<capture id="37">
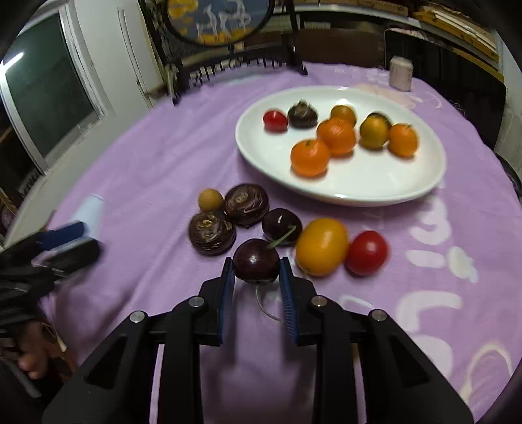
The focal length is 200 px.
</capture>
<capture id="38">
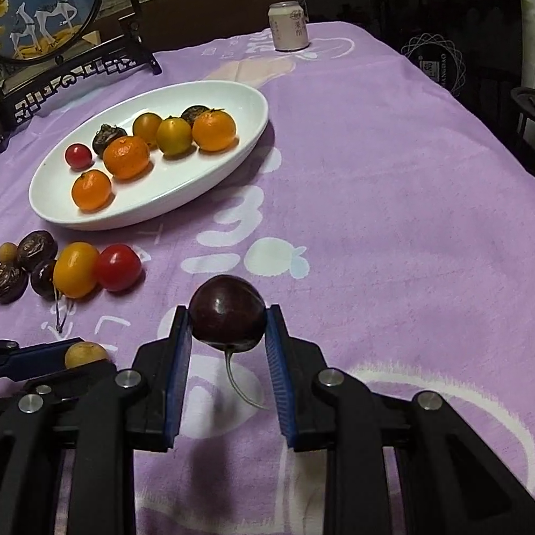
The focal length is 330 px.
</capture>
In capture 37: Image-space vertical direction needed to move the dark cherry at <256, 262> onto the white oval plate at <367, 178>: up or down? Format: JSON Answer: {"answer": "up"}
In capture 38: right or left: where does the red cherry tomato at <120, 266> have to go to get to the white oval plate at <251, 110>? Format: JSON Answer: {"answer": "right"}
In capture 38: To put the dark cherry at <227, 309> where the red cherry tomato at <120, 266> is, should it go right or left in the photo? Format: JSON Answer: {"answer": "left"}
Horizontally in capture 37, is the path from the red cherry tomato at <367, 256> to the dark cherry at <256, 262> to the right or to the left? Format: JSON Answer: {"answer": "left"}
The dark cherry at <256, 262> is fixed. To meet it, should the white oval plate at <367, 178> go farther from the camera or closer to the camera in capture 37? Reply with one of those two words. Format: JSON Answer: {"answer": "closer"}
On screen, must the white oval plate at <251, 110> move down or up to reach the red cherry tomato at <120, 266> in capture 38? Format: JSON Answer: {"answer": "down"}
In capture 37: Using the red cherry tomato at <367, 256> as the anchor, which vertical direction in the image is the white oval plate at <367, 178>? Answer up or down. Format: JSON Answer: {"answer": "up"}
